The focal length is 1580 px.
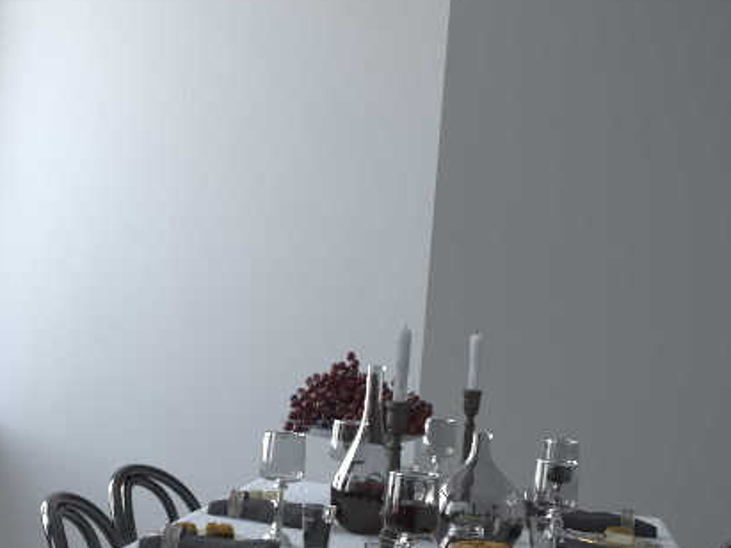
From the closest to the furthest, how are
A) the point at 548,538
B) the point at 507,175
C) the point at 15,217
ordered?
the point at 548,538 < the point at 15,217 < the point at 507,175

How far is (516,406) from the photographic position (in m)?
6.35

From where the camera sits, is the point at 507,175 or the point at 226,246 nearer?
the point at 226,246

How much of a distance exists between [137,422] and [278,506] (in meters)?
2.68

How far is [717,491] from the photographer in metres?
7.68

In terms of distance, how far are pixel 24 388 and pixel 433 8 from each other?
205 centimetres

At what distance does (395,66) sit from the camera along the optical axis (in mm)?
5851

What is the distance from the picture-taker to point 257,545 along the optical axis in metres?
2.71

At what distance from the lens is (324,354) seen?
5.78 metres

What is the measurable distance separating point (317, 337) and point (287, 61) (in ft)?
3.33

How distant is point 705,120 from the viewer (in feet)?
24.4

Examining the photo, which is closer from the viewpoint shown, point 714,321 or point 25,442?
point 25,442

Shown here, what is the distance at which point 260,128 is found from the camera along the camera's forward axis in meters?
5.74

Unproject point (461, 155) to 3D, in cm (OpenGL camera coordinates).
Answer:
(36, 45, -599)

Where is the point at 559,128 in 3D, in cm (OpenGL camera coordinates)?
(79, 59, -650)

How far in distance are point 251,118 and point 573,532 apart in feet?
8.43

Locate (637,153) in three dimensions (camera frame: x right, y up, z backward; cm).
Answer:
(119, 53, -698)

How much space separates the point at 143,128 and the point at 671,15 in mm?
2731

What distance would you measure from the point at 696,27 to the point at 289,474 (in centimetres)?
489

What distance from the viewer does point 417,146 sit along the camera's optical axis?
586cm

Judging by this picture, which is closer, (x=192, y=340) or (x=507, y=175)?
(x=192, y=340)

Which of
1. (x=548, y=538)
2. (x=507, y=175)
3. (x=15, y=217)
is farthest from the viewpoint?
(x=507, y=175)

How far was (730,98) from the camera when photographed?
7.62 m
